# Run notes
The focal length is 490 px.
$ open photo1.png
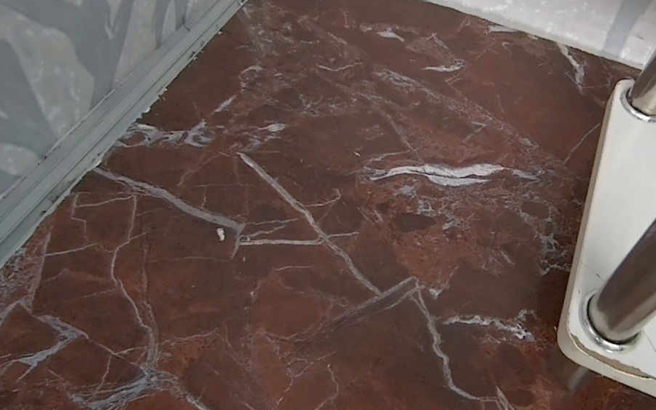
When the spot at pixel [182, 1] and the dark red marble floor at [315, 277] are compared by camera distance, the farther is the spot at pixel [182, 1].
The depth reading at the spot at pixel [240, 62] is 17 inches.
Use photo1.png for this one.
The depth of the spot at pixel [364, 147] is 15 inches.
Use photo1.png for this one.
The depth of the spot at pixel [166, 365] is 11 inches.
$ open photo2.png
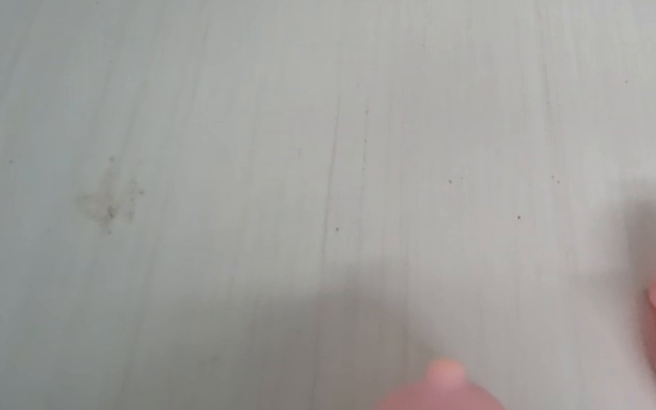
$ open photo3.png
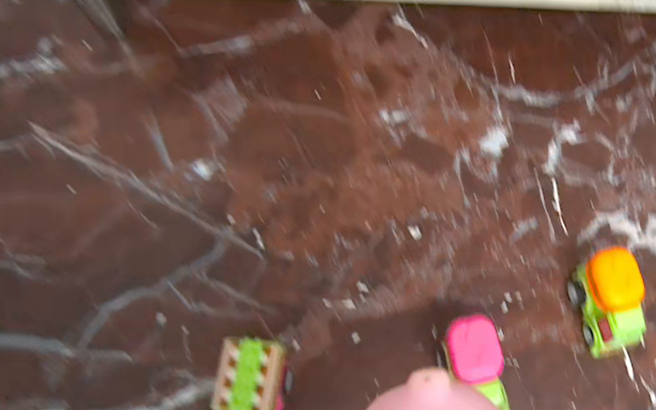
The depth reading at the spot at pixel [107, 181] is 12 inches.
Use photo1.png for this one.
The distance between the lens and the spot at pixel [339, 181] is 14 inches.
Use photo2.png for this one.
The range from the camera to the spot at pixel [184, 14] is 6 inches.
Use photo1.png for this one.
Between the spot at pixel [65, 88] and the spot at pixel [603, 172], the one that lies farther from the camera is the spot at pixel [65, 88].
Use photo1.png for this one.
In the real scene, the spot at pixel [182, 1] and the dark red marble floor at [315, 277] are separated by 13 inches, point to point.
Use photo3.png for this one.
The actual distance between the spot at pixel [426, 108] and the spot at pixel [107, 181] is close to 7 inches.
